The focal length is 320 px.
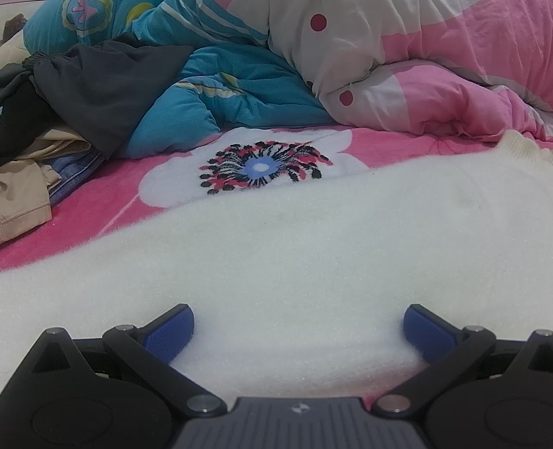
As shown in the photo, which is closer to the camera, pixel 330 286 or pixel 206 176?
pixel 330 286

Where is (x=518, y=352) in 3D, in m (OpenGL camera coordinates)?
(0.065, -0.034, -0.065)

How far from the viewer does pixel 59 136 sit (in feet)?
0.972

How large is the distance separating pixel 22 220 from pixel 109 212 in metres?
0.100

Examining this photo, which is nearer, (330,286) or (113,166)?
(330,286)

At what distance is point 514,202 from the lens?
0.196m

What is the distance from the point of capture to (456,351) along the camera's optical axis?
0.072 meters

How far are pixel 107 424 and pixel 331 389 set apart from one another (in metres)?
0.081

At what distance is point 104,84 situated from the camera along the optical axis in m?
0.341

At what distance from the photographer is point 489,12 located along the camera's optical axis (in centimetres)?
31.2

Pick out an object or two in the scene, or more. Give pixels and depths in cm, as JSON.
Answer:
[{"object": "teal quilt", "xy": [210, 102], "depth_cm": 39.6}, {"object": "pink quilt", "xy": [470, 46], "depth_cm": 33.4}, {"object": "white sweater", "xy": [340, 249], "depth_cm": 16.6}]

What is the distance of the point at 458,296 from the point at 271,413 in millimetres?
114

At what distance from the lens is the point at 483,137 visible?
0.345 meters

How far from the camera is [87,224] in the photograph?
0.242 metres

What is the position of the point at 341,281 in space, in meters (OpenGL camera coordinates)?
(0.030, -0.027, -0.150)

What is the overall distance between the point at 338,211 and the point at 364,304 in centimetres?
6.7

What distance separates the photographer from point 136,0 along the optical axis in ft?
1.403

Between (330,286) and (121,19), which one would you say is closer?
(330,286)
